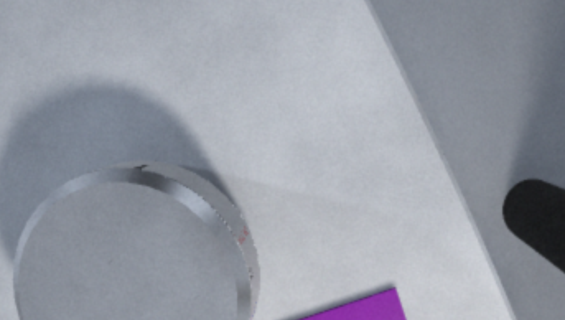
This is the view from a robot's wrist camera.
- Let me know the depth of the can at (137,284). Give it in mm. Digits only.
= 207
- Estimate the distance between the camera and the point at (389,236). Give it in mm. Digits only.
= 234
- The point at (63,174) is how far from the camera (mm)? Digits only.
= 242
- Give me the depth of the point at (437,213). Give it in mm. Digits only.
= 232
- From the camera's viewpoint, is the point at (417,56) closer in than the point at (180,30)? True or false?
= False.
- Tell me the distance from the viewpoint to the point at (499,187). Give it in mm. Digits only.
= 897
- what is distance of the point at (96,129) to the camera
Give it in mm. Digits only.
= 239
